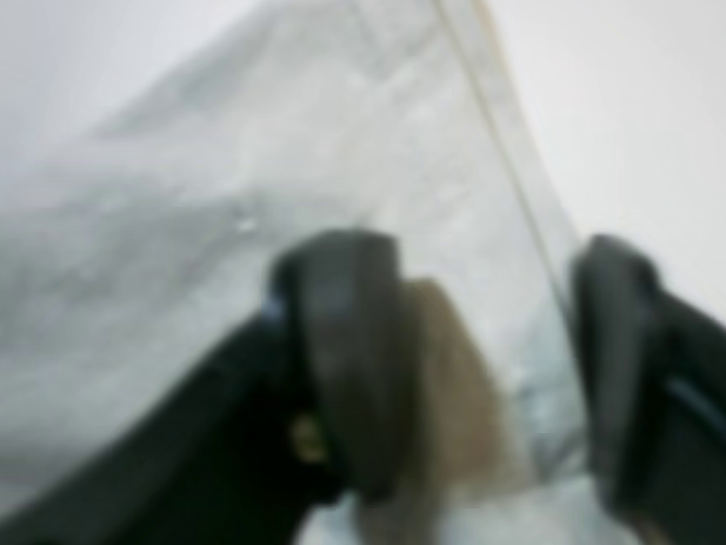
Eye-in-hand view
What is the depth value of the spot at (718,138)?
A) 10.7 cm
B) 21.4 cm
A)
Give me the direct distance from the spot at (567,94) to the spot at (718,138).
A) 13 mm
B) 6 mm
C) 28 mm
C)
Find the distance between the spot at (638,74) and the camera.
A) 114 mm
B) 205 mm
A)
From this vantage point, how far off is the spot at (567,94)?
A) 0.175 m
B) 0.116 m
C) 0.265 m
B)
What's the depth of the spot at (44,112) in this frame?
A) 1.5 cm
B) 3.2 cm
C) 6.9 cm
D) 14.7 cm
D)
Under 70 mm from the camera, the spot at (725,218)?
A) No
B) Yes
A)
